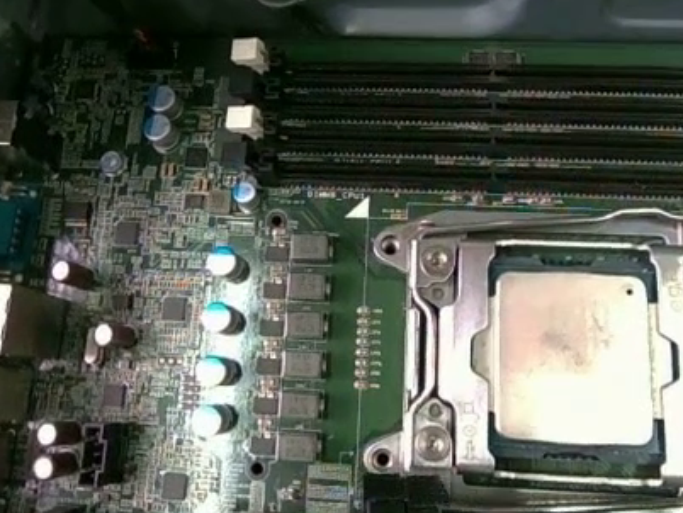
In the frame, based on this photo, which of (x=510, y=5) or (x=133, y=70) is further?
(x=133, y=70)

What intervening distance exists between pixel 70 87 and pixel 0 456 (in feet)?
0.350

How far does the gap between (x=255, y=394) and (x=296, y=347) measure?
0.054ft

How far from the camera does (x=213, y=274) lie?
188 millimetres

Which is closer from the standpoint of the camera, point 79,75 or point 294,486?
point 294,486

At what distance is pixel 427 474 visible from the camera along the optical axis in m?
0.167

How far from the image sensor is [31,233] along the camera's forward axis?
194 mm

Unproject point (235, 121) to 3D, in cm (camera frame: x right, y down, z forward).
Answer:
(-2.8, -3.6, 17.6)

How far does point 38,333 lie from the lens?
177 mm

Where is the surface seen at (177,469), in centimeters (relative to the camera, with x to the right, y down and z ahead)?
(-4.3, 5.6, 18.0)

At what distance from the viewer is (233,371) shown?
0.588ft

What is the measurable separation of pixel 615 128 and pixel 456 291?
0.065 meters

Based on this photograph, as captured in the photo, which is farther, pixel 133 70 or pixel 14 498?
pixel 133 70

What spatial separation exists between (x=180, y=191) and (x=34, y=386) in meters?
0.067

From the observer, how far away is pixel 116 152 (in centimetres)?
19.8

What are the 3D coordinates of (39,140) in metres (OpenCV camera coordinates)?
(-0.086, -0.033, 0.191)

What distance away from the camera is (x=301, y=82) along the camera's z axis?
0.633 ft

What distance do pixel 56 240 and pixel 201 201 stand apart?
4.3 centimetres

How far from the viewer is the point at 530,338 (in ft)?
0.557

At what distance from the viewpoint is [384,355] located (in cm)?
18.0

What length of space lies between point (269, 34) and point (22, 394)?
12.3cm
